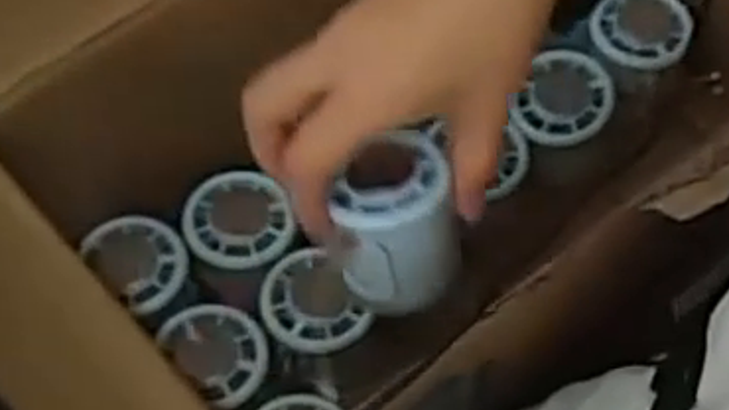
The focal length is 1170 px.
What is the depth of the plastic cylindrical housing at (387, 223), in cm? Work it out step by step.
Endpoints: (394, 132), (394, 316)
Physical size ≈ 7.7 cm
Size in the image = 316 − 132 = 184 px
Distance = focal length × physical size / size in the image = 1170 × 7.7 / 184 = 49.0 cm
